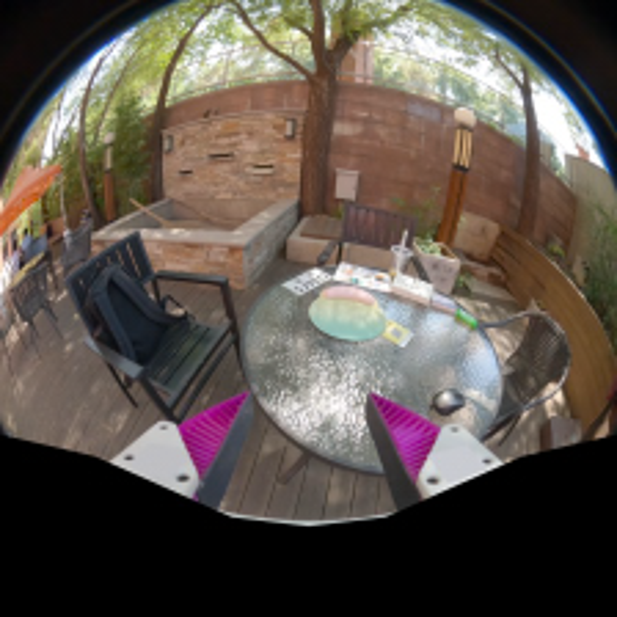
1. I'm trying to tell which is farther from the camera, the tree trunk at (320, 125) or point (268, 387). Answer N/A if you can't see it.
the tree trunk at (320, 125)
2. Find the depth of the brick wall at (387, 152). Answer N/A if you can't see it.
about 2.86 metres
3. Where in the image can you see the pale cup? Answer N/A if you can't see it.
(400, 257)
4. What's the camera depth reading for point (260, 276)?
about 2.34 metres
